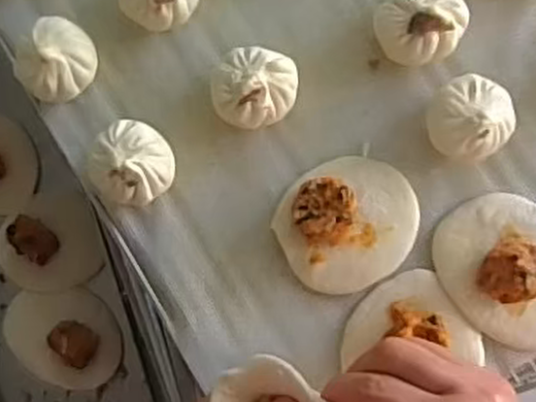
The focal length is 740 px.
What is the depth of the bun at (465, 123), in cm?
48.1
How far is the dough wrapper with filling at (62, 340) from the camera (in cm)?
65.8
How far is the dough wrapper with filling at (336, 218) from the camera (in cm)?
49.7
